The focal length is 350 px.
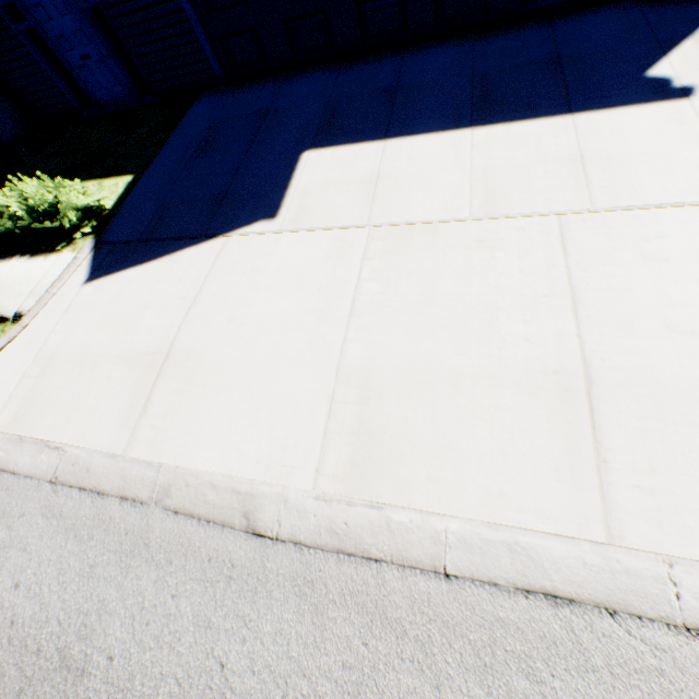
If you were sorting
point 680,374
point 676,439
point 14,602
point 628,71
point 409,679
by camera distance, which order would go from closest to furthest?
point 409,679 → point 676,439 → point 680,374 → point 14,602 → point 628,71

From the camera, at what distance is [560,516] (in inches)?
97.0

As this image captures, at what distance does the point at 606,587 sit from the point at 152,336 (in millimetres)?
4855

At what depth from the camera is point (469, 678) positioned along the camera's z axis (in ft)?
7.12

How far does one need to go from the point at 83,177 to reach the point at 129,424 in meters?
6.49

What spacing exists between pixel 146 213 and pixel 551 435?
6666mm

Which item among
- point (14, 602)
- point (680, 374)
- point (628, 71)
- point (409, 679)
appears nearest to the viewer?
point (409, 679)

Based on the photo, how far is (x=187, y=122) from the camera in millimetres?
7441

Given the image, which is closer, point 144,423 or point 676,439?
point 676,439

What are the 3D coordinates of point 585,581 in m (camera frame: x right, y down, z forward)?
(1.53, 1.50, 2.26)

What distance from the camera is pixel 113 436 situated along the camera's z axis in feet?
12.2

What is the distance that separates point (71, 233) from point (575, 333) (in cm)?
754

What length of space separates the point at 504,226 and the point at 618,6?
5.32 m

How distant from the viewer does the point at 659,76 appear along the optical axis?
4613 millimetres

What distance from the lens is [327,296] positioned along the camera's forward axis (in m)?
3.99

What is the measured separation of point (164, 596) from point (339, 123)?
6738mm

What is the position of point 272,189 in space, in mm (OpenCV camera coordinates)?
(-1194, -2480, 5418)

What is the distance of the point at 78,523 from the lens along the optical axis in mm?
3318

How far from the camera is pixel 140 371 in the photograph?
4.07 meters

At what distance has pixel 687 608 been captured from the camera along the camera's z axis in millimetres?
2092

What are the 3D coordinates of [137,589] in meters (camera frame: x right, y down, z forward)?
(-1.76, 1.99, 2.89)

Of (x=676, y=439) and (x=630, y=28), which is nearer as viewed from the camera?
(x=676, y=439)

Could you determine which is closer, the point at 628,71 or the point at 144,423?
the point at 144,423
